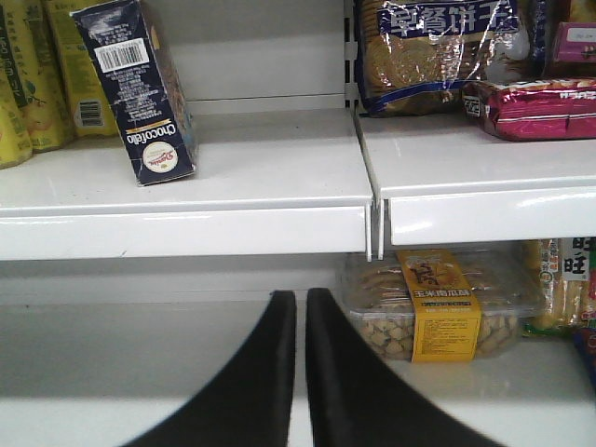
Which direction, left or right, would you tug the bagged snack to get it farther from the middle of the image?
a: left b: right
b: right
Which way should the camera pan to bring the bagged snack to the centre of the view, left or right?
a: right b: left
a: right
